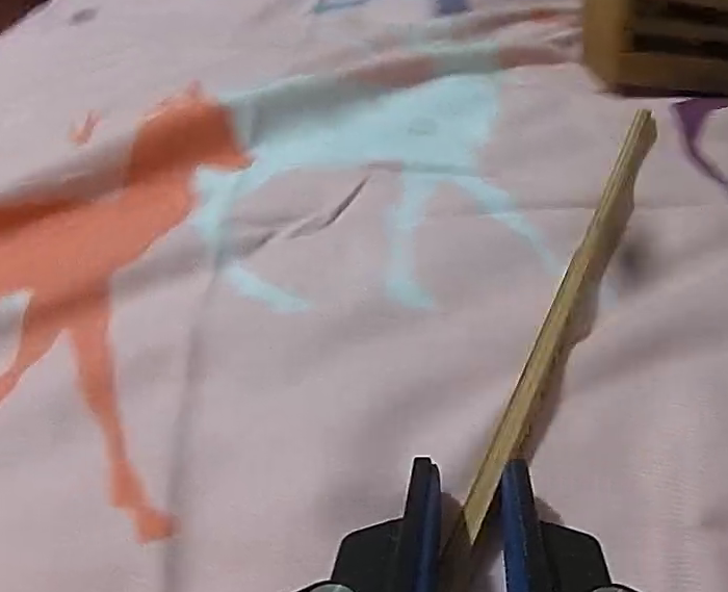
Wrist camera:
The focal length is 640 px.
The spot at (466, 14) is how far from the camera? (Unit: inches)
I'd estimate 13.5 in.

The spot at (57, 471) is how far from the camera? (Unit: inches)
I'd estimate 5.4 in.

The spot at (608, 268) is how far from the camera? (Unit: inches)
I'd estimate 7.0 in.

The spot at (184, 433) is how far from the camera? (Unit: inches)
I'd estimate 5.6 in.

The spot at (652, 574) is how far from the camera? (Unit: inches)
I'd estimate 4.2 in.

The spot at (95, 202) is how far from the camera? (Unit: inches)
I'd estimate 8.5 in.

